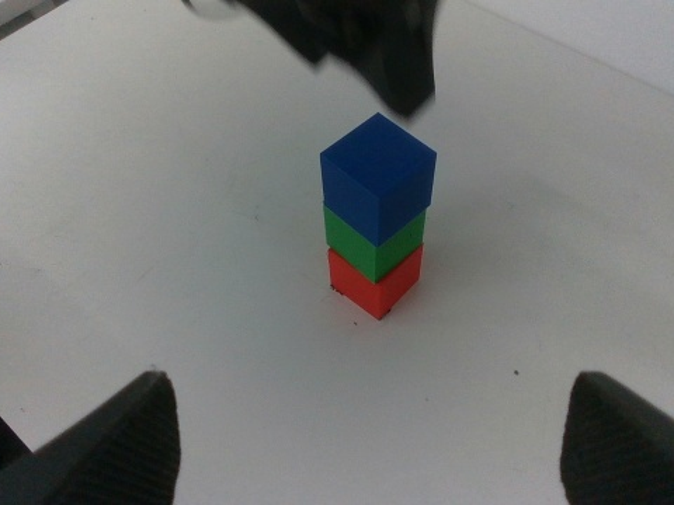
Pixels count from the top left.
### gripper has to go left to reach the green cube @ x=372, y=258? Reply YES or NO.
NO

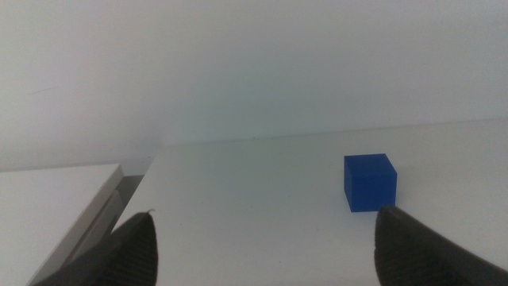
### gripper has to go left to reach the blue cube @ x=369, y=170? Reply YES or NO.
NO

